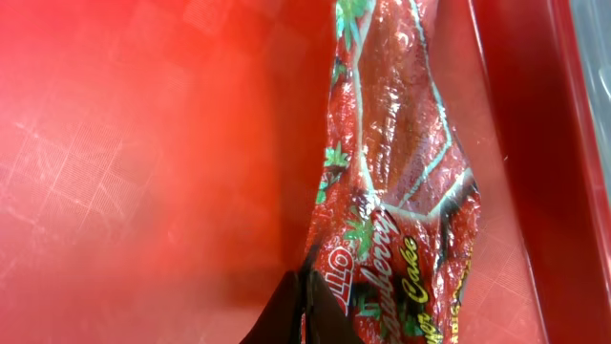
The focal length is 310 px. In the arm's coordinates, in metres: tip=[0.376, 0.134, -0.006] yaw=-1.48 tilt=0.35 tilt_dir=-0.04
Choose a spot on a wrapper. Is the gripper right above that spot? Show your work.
Wrapper: at (397, 209)
Spot straight below the gripper: (301, 278)
Error right in the image ≈ 0.029 m
Error up in the image ≈ 0.023 m
Image right, in the arm's axes = (cos(yaw), sin(yaw)) = (cos(-1.48), sin(-1.48)) = (0.091, -0.996)
Image up, in the arm's axes = (-sin(yaw), cos(yaw)) = (0.996, 0.091)
Move = error right × image right + error up × image up = 0.029 × (0.091, -0.996) + 0.023 × (0.996, 0.091) = (0.026, -0.027) m
Goal = tip + move = (0.376, 0.134) + (0.026, -0.027) = (0.402, 0.107) m
Length of the move = √(0.026² + (-0.027)²) = 0.037 m
Lined up (within 0.02 m)? 0.037 ≥ 0.02, so no
